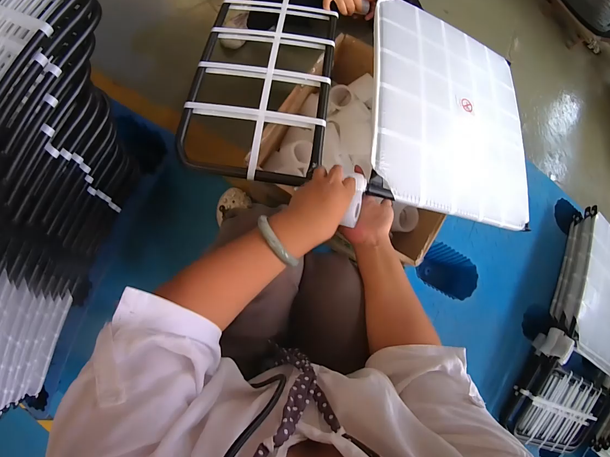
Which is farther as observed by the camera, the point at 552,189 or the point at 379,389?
the point at 552,189

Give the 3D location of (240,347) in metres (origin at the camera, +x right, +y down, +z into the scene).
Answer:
(-0.086, 0.159, 0.424)

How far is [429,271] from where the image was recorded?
982 mm

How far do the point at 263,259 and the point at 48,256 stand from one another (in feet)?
1.665

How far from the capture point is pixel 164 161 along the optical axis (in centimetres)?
83.0

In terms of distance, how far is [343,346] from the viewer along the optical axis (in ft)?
1.487

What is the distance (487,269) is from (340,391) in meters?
0.784

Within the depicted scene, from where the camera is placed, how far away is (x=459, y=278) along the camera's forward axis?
914mm

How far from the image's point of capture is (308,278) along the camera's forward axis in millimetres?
485

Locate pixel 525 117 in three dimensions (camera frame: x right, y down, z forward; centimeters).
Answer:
(95.9, -47.2, 117.8)

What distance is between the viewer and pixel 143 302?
27.3cm

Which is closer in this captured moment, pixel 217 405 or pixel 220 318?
pixel 217 405

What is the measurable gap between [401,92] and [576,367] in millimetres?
1212

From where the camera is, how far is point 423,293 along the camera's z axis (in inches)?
33.46

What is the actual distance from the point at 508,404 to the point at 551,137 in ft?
3.795

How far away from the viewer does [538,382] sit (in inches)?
32.05

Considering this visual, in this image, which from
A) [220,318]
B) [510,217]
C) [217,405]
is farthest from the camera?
[510,217]

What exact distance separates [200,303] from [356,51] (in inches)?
25.96

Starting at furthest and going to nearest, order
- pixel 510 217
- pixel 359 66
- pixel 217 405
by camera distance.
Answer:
pixel 359 66 → pixel 510 217 → pixel 217 405

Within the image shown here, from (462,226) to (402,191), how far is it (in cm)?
43.1

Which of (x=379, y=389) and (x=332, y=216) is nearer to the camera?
(x=379, y=389)

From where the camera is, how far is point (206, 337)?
0.324 metres

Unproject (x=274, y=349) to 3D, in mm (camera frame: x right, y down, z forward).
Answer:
(-42, 166, 439)
